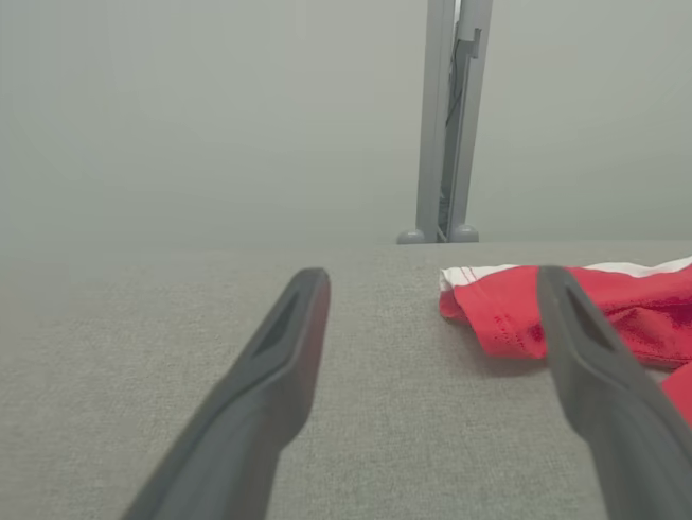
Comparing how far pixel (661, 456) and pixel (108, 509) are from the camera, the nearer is pixel (661, 456).
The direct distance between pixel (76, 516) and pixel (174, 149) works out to 538 mm.
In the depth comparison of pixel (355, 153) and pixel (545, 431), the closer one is pixel (545, 431).
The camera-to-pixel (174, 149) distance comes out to 688 mm.
